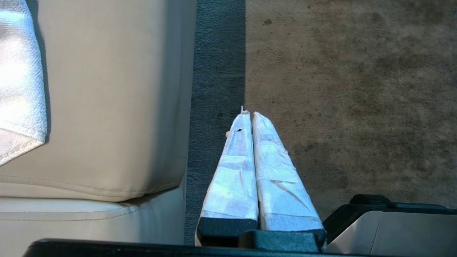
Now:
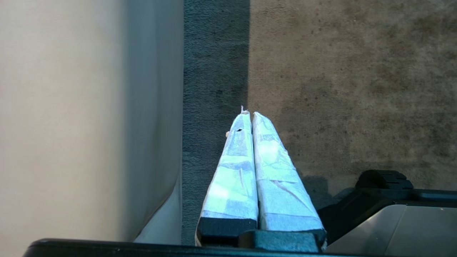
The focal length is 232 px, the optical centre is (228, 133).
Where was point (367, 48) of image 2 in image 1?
[342, 80]
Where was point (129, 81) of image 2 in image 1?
[165, 62]
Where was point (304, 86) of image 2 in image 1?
[292, 110]
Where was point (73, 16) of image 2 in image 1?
[137, 20]
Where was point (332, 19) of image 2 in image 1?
[312, 58]
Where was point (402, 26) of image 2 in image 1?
[368, 63]
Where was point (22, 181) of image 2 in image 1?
[88, 120]
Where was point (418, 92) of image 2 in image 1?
[390, 115]
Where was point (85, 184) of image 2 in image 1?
[130, 125]
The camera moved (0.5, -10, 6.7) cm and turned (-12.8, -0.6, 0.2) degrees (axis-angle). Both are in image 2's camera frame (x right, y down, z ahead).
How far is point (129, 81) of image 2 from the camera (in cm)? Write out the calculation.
Same point in image 1: (165, 62)
Lens distortion: small
With the camera's turn undone = (165, 62) rotated by (12.8, 0.6, -0.2) degrees = (161, 1)
Disparity in y = 1 − 81 = -80 px
Pixels from centre = 1 − 133 = -132 px
Depth = (focal length × move down − pixels from centre × move ahead) ÷ disparity = (232 × (-10) − (-132) × 6.7) ÷ (-80) = (-2320 − (-884.4)) ÷ (-80) = -1435.6 ÷ (-80) = 17.9 cm
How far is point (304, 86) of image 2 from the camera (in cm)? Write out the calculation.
Same point in image 1: (292, 110)
Lens distortion: small
With the camera's turn undone = (292, 110) rotated by (12.8, 0.6, -0.2) degrees = (298, 55)
Disparity in y = 55 − 86 = -31 px
Pixels from centre = 55 − 133 = -78 px
Depth = (focal length × move down − pixels from centre × move ahead) ÷ disparity = (232 × (-10) − (-78) × 6.7) ÷ (-31) = (-2320 − (-522.6)) ÷ (-31) = -1797.4 ÷ (-31) = 58.0 cm
